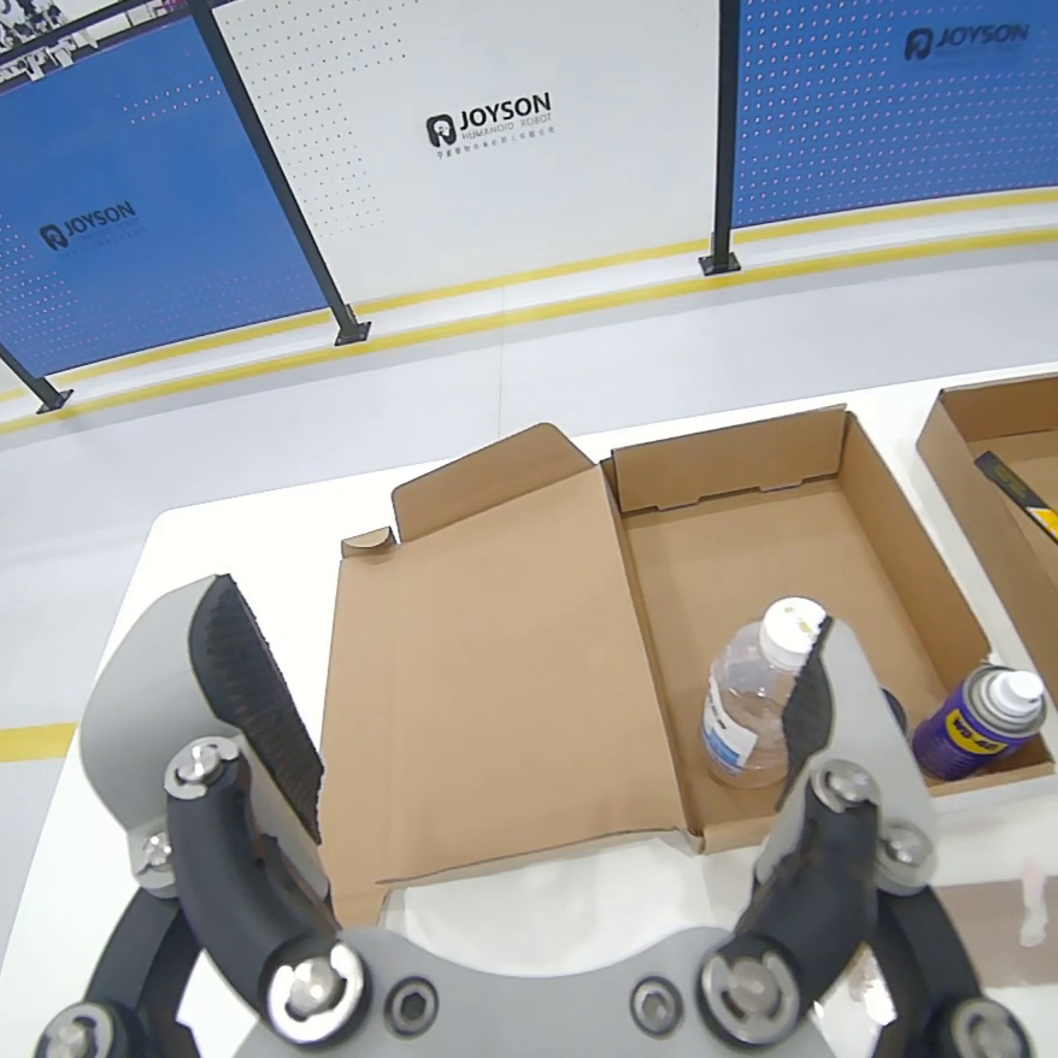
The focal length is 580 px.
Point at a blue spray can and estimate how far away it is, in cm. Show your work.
Pixel: (981, 712)
Edges: (952, 690), (1008, 756)
Apparent span = √((1008 - 952)² + (756 - 690)²) = 87 px
True span ≈ 4.7 cm
Depth = focal length × true span / apparent span = 580 × 4.7 / 87 = 31.3 cm
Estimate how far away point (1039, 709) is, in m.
0.300
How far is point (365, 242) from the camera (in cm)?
209.6
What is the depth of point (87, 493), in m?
2.025
